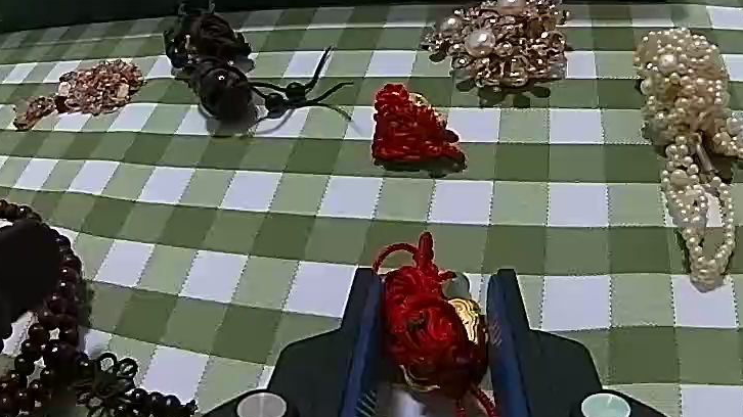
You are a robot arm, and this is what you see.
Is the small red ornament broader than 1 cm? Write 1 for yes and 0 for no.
1
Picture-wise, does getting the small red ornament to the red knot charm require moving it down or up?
down
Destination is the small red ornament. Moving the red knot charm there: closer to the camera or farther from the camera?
farther
